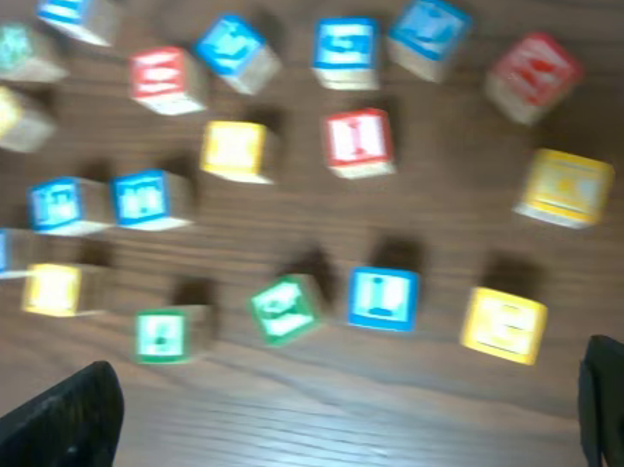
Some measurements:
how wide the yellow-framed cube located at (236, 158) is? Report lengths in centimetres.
3.9 cm.
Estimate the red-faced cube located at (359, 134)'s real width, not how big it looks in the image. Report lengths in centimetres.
3.4 cm.
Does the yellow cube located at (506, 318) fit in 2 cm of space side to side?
No.
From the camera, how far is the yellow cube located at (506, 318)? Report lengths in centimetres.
22.1 cm.
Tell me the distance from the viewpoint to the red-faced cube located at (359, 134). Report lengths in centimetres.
24.7 cm.
